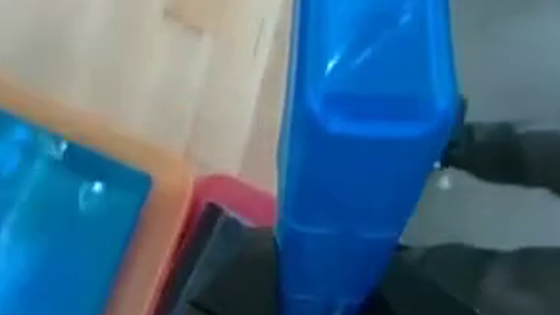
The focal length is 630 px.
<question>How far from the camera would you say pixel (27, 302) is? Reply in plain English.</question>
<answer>36.9 cm or so.</answer>
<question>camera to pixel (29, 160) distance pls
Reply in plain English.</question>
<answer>36.2 cm.</answer>
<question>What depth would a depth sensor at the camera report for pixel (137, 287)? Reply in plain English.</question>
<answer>Its depth is about 39.1 cm.</answer>
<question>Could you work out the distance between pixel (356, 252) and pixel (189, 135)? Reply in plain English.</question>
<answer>Around 37.7 cm, point to point.</answer>
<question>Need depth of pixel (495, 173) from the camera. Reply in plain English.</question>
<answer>I'd estimate 135.1 cm.</answer>
